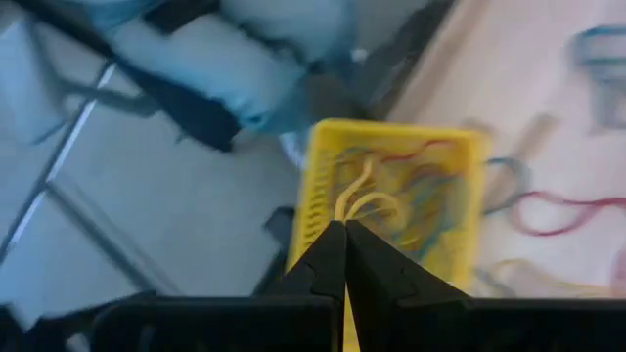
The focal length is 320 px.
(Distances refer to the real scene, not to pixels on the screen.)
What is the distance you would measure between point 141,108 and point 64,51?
3.803ft

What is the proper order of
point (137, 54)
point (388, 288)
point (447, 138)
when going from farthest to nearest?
point (137, 54)
point (447, 138)
point (388, 288)

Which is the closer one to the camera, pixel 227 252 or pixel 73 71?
pixel 227 252

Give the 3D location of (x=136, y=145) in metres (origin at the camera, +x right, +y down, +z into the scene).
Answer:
(-0.783, -0.147, 1.389)

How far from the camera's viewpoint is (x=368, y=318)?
7.6 cm

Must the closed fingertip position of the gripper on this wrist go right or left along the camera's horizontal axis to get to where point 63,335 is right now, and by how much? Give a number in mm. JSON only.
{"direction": "left", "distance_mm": 316}

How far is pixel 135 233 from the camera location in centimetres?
133.3

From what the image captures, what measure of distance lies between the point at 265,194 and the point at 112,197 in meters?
0.756

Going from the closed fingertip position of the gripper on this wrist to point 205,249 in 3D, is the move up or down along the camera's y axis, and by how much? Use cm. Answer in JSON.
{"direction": "down", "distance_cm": 25.6}

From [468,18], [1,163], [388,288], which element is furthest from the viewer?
[1,163]

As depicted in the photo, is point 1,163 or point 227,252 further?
point 1,163

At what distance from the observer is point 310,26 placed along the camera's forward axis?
21.81 inches

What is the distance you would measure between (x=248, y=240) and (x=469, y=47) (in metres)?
1.031

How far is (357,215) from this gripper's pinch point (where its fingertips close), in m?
0.153

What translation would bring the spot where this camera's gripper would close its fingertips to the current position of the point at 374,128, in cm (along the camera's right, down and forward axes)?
(3.1, -5.3, 10.9)

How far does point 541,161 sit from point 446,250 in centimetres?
9.7

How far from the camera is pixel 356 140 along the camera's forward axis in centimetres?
24.2

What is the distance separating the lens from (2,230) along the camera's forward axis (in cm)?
160.3

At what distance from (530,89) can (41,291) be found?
6.537 feet

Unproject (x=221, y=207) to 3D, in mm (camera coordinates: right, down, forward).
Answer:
(-355, 112, 1214)

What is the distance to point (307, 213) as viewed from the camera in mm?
230

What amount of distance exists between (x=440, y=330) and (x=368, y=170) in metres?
0.225

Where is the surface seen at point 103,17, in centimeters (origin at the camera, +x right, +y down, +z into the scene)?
(-43.4, -33.2, 64.5)

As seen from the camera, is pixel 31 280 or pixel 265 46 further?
pixel 31 280

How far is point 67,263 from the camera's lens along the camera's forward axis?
144.1 centimetres

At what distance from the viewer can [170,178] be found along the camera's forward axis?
1307 millimetres

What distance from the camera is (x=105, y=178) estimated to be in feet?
4.682
